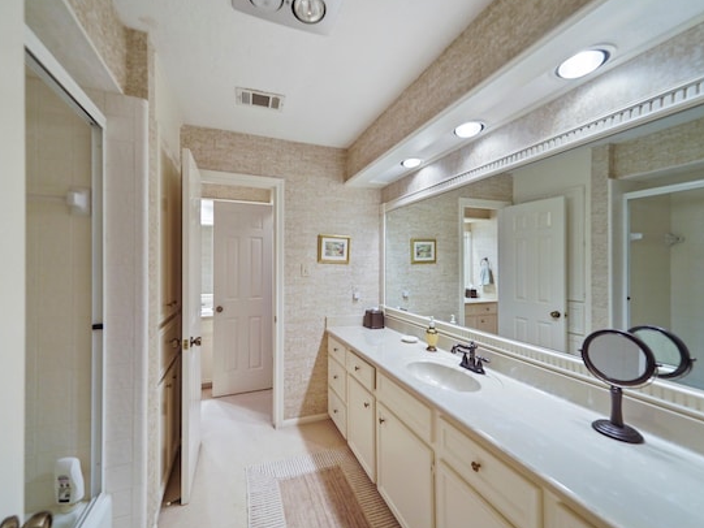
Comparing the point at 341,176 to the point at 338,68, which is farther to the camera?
the point at 341,176

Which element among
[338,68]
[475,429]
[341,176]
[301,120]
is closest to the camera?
[475,429]

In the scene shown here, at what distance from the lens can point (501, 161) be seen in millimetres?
1564

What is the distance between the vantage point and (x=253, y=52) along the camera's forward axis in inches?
55.5

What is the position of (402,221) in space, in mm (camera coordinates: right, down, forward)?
(416, -367, 2537)

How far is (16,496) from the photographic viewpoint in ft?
1.64

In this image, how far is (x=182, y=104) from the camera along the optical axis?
6.12ft

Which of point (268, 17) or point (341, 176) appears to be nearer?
point (268, 17)

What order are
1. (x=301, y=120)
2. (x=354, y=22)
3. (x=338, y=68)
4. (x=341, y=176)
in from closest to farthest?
(x=354, y=22), (x=338, y=68), (x=301, y=120), (x=341, y=176)

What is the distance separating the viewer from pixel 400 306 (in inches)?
100

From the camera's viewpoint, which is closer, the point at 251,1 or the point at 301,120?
the point at 251,1

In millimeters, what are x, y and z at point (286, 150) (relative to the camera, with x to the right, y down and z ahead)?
(-564, -962, 2420)

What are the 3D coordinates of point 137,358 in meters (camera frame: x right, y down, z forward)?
(-0.94, 0.41, 1.22)

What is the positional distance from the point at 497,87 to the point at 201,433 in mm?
2933

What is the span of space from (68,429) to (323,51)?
2.03 metres

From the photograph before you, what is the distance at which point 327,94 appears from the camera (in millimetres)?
1786

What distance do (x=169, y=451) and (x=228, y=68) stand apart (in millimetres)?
2351

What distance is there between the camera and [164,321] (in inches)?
64.6

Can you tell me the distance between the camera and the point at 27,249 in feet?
3.35

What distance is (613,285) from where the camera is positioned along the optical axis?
1166mm

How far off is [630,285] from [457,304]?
916 mm

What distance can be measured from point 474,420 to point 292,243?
181cm

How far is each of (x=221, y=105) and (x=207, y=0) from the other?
81 centimetres
